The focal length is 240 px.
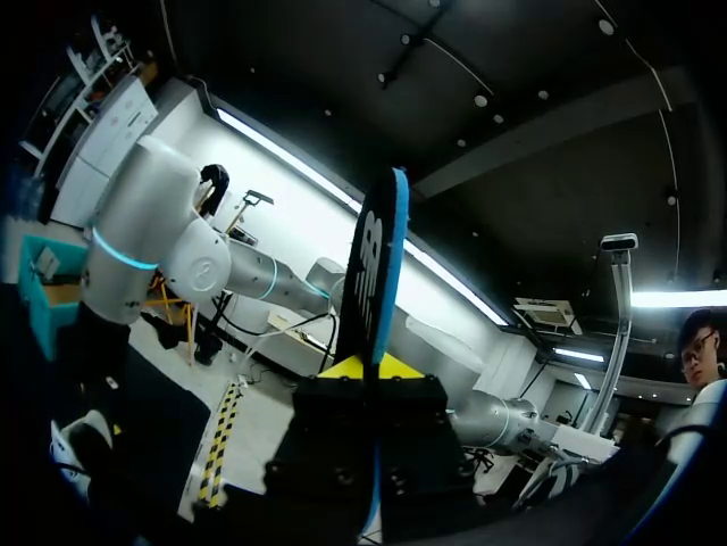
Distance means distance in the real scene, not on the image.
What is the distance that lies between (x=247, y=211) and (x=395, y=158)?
2122mm

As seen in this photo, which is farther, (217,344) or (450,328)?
(450,328)

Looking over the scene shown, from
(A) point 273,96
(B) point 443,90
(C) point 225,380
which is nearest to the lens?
(B) point 443,90

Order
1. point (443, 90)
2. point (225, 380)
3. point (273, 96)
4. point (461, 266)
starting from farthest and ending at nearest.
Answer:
point (461, 266) > point (273, 96) > point (225, 380) > point (443, 90)

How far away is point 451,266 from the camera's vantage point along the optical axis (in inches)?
133.66

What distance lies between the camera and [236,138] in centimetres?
284.7

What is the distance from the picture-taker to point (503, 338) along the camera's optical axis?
4.614 meters

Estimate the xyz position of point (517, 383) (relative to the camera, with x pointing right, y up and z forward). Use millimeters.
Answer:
(3466, -2700, 4315)

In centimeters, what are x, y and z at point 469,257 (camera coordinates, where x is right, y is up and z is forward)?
(166.6, 17.1, 371.0)

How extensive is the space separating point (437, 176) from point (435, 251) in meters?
1.156

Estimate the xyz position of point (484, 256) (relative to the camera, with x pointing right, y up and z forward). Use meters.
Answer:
(1.998, 0.198, 3.799)

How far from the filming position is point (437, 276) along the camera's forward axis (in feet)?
12.612

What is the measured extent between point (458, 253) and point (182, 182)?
3826 millimetres

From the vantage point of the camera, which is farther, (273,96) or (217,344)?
(273,96)

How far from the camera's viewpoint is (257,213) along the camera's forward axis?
2.884m

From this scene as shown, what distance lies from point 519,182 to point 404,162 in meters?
1.513

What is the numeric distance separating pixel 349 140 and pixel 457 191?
1656 mm

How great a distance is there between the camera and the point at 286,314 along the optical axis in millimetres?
2994

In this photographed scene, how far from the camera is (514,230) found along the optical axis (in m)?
2.968

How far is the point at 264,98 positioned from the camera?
2574 mm

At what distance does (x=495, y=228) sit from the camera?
317.7 cm

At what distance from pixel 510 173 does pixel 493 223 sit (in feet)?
3.434
